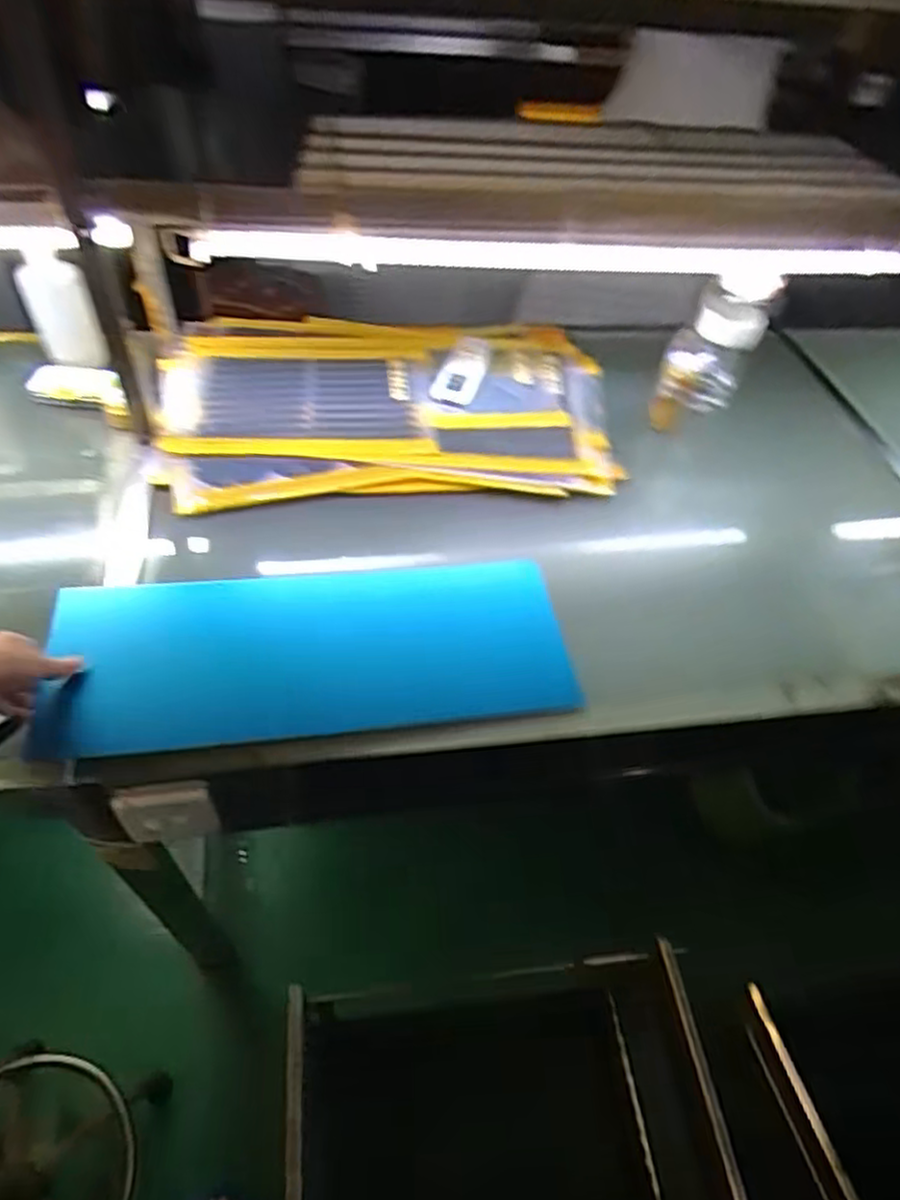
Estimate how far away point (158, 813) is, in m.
0.676
